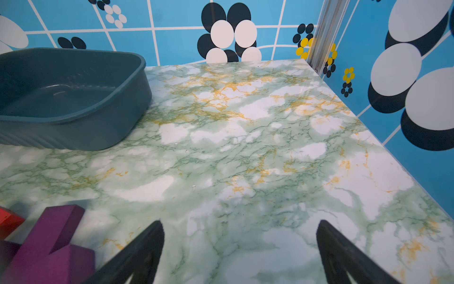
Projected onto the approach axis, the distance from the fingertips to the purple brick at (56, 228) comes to 3 centimeters.
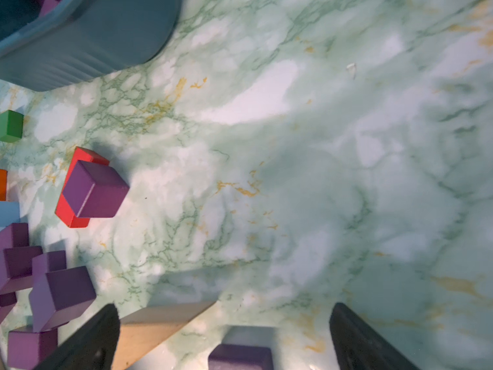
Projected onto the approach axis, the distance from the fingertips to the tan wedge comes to 1 centimeter.
